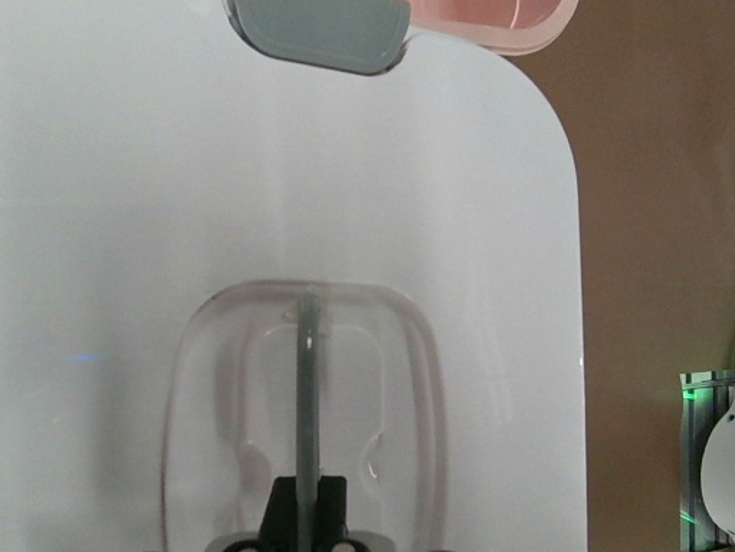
need distance point 160,247 to point 475,233
Options: 6.5 centimetres | 11.5 centimetres
11.5 centimetres

Give me the range from the camera to point 423,203.
Options: 6.4 centimetres | 21.2 centimetres | 11.6 centimetres
21.2 centimetres

Given point 557,436 and point 32,51, return the one closer to the camera.
Options: point 32,51 | point 557,436
point 32,51

So how far is point 557,436 from point 174,490?
Options: 13.8 centimetres | 9.6 centimetres
13.8 centimetres

